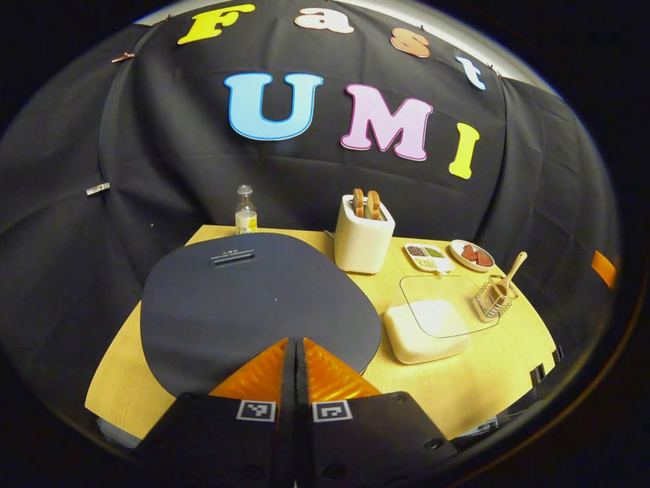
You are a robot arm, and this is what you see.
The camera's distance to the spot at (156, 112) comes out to 433 mm.
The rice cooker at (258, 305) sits 176 mm from the camera.
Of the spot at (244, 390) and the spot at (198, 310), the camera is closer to the spot at (244, 390).
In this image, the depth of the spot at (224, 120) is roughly 534 mm.
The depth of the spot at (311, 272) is 224 mm.
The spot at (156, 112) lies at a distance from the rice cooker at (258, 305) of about 821 mm.
